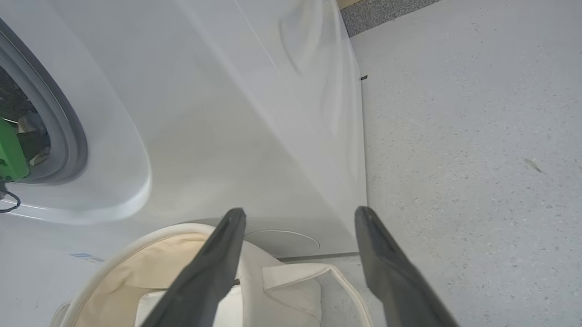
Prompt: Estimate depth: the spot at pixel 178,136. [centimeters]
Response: approximately 22.3 centimeters

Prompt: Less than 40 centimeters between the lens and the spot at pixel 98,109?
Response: yes

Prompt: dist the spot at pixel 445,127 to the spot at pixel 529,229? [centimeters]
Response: approximately 21.3 centimeters

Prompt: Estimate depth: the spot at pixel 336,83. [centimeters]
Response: approximately 41.4 centimeters

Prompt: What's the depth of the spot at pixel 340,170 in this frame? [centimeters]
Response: approximately 33.2 centimeters

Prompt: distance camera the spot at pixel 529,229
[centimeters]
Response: approximately 33.8 centimeters

